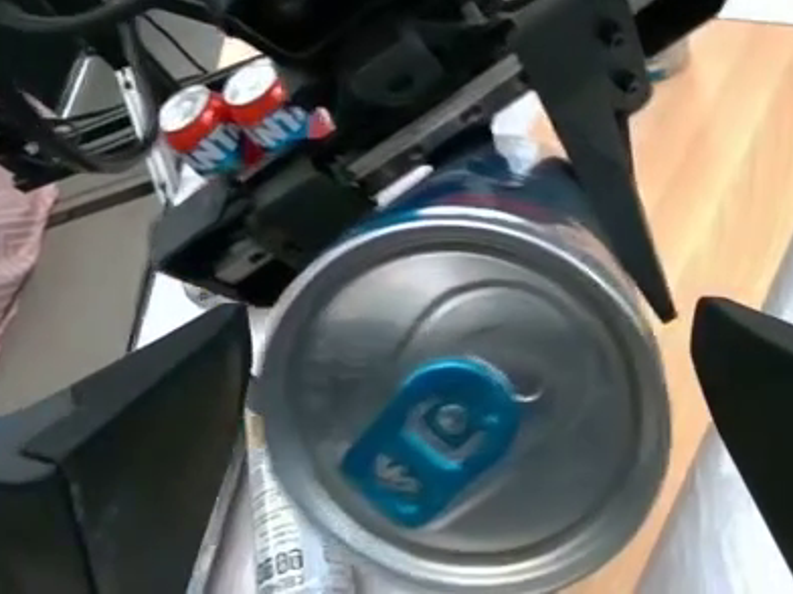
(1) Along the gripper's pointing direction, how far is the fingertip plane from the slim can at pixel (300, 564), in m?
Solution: 0.193 meters
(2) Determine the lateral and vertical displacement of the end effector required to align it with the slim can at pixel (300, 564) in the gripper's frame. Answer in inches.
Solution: 2.9 inches to the left, 10.4 inches down
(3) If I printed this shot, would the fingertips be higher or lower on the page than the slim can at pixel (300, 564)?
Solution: higher
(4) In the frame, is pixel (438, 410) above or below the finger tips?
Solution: below
